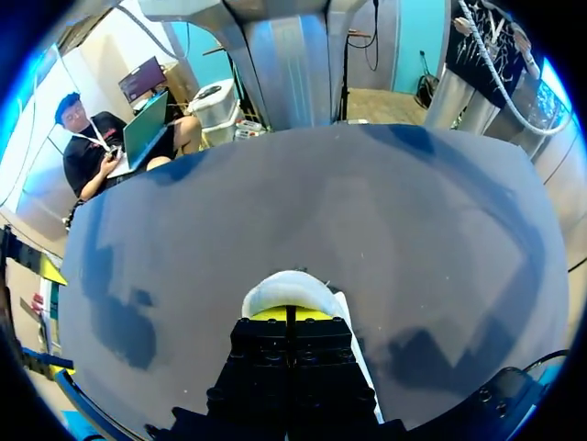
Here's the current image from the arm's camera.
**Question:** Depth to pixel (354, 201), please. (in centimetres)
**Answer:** 24

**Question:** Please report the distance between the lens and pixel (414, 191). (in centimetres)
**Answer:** 23

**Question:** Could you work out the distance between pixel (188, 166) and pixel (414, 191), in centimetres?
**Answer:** 38

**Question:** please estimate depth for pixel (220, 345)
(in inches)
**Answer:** 7

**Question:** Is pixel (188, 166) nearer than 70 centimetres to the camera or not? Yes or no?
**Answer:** yes

